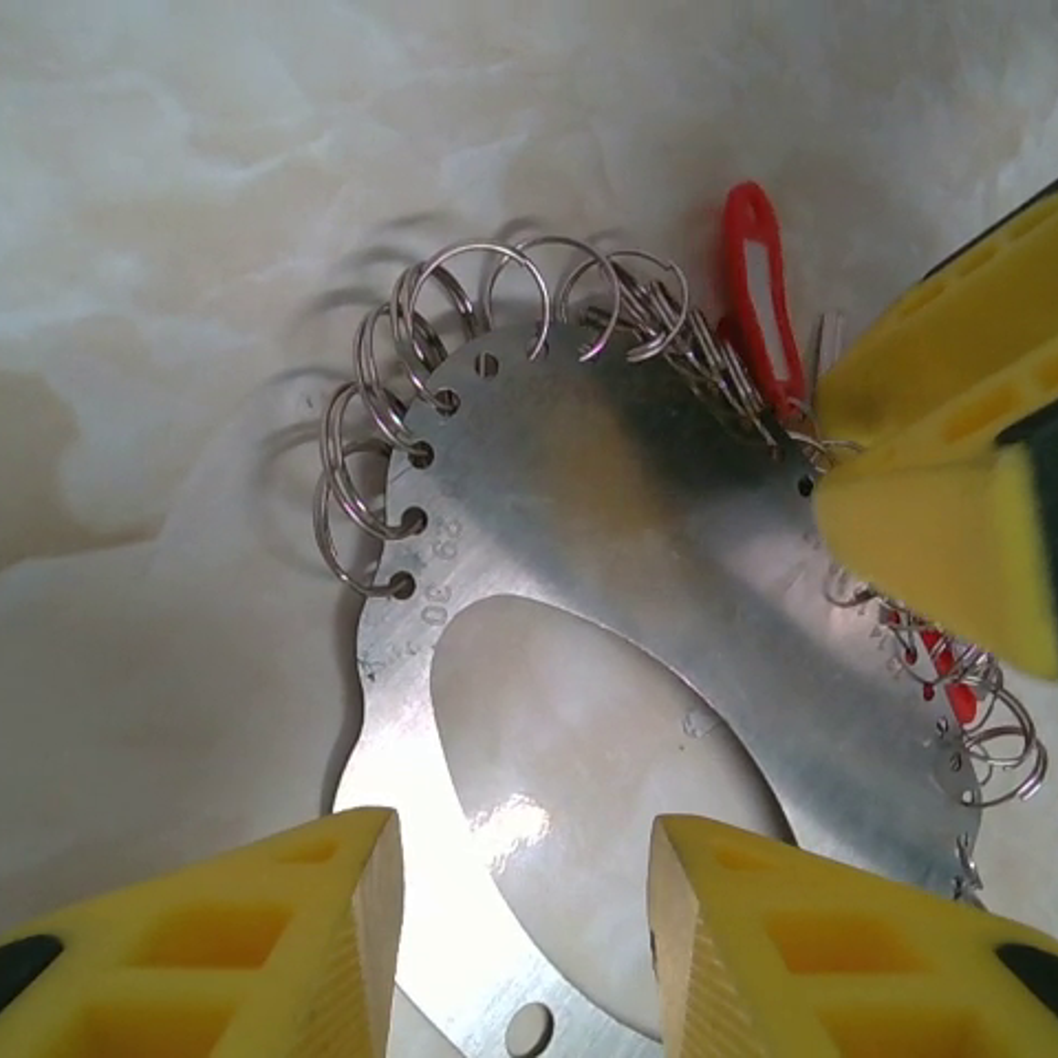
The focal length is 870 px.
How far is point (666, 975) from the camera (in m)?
0.085
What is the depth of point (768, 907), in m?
0.071
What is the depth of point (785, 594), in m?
0.175
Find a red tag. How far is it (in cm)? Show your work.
Pixel: (752, 276)
Opposite edges: (735, 187), (775, 406)
Size in pixels = √((775 − 735)² + (406 − 187)²) = 223 px
True size ≈ 4.7 cm
Distance from the camera = focal length × true size / size in pixels = 870 × 4.7 / 223 = 18.3 cm
